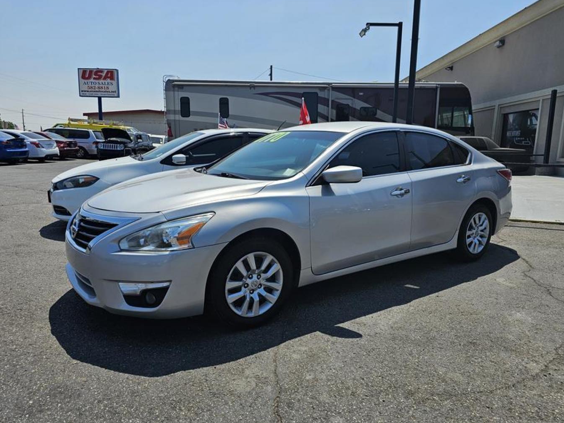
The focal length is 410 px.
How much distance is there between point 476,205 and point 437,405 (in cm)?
297

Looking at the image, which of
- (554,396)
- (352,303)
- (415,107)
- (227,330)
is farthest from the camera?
(415,107)

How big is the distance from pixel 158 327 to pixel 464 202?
338 centimetres

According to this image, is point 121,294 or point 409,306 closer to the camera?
point 121,294

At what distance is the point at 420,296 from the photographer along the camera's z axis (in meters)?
3.76

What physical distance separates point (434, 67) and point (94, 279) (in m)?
28.2

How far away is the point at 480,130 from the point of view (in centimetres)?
2152

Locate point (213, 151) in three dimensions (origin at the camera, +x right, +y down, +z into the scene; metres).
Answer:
(-1.05, -0.92, 6.19)

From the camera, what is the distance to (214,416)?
83.8 inches

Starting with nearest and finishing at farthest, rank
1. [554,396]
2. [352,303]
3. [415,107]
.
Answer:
[554,396]
[352,303]
[415,107]

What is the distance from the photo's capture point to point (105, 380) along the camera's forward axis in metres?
2.40

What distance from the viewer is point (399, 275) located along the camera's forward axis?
4.31 m

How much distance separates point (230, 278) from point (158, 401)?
0.92 meters

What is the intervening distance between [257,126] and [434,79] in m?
17.3

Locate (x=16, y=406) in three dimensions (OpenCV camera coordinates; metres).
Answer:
(-1.41, 1.03, 2.17)

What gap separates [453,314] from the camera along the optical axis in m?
3.36

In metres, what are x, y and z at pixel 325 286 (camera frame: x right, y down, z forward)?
(0.42, 0.73, 3.96)

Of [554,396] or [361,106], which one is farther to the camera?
[361,106]

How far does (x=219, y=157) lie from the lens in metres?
6.23

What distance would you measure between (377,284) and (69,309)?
2.78 meters

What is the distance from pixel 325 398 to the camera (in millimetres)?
2289

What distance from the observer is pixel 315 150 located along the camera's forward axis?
12.1ft
